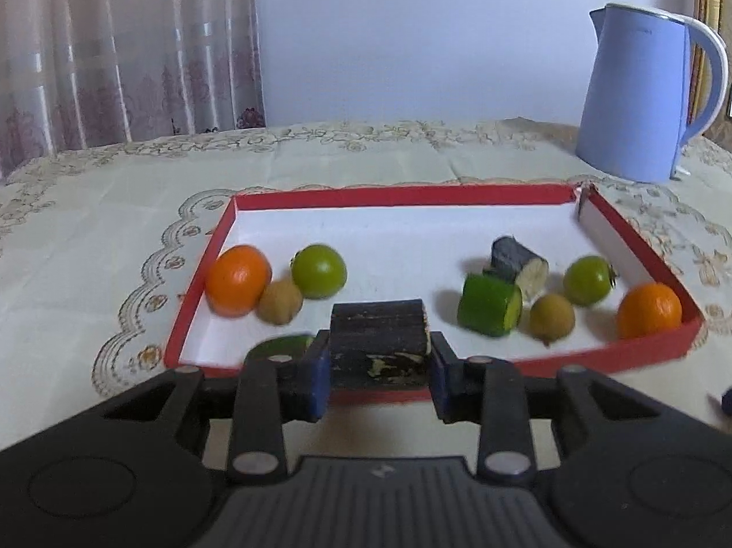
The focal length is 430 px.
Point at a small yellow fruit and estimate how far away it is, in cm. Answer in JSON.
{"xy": [280, 303], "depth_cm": 24.9}
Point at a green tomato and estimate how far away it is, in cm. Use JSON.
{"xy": [591, 277], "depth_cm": 26.7}
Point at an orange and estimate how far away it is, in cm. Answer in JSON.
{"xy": [238, 277], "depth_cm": 24.6}
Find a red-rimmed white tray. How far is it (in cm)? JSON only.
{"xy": [411, 241], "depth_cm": 34.5}
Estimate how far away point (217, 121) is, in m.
1.203
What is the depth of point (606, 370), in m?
0.217
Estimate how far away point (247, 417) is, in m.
0.074
